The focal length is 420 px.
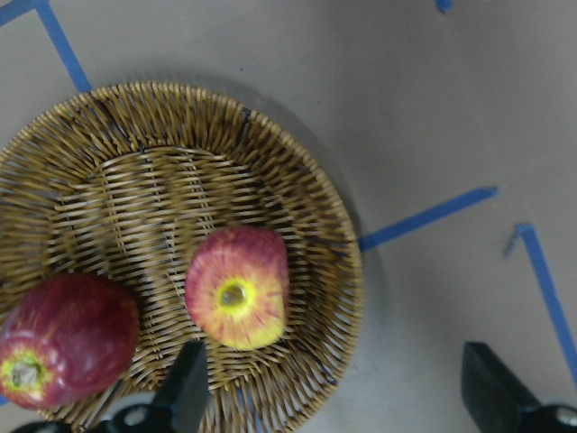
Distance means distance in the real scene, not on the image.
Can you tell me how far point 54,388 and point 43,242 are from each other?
0.317ft

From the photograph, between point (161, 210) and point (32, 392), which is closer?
point (32, 392)

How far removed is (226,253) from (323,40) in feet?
0.491

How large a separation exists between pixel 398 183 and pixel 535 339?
0.503 feet

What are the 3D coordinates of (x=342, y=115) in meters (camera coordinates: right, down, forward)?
(0.033, -0.066, 0.274)

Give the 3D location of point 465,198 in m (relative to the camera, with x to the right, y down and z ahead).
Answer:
(0.118, -0.012, 0.284)

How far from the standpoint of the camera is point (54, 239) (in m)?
0.277

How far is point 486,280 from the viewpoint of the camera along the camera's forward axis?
0.293m

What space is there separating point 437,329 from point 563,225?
112 mm

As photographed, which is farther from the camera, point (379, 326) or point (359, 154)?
point (379, 326)

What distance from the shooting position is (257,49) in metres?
0.268

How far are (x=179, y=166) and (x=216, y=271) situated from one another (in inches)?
3.37

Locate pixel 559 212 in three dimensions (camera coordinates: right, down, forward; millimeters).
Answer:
(183, -2, 285)

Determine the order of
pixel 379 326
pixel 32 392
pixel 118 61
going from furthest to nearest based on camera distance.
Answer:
1. pixel 379 326
2. pixel 118 61
3. pixel 32 392

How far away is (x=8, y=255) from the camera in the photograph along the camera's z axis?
262 mm

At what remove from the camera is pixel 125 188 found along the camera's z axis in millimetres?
277

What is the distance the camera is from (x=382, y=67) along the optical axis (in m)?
0.270

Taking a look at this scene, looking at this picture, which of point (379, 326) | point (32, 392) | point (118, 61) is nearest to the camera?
point (32, 392)

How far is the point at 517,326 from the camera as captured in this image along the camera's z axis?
299 mm

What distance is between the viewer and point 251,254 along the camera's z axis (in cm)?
22.9

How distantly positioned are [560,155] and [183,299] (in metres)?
0.274

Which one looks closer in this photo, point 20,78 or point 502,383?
point 502,383

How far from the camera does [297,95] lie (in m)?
0.272
